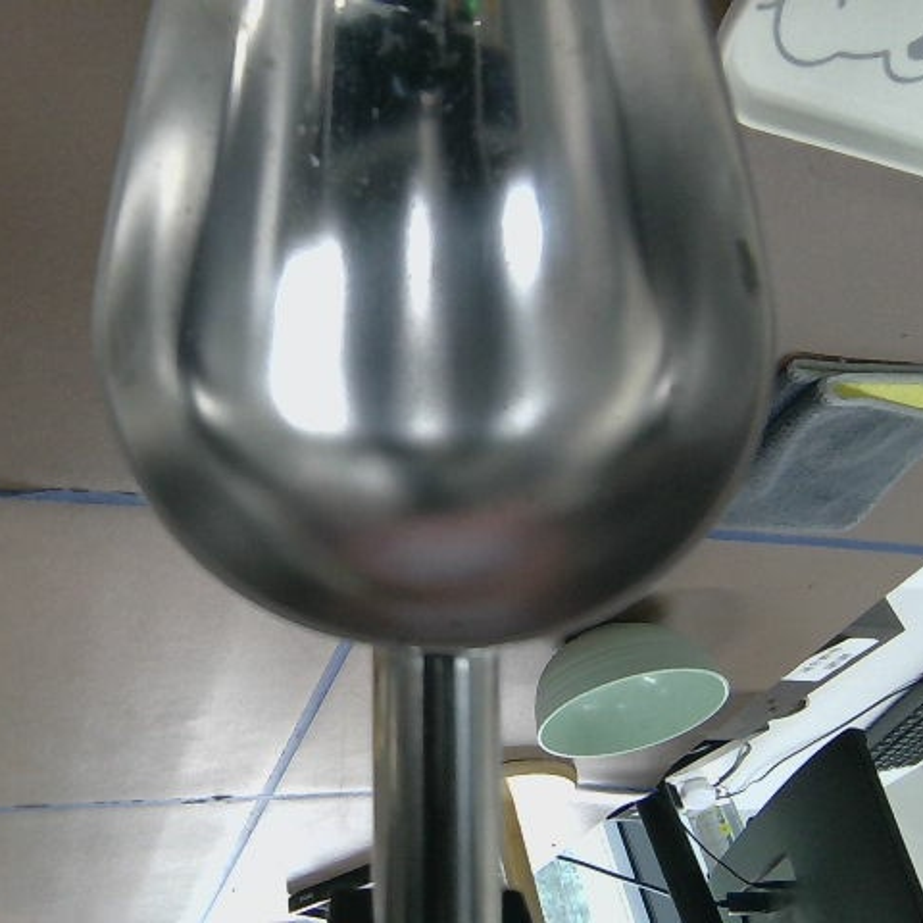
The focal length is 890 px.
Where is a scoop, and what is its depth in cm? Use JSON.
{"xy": [433, 322], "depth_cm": 8.9}
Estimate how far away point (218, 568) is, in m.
0.108
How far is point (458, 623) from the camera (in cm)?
9.9
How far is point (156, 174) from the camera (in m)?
0.104
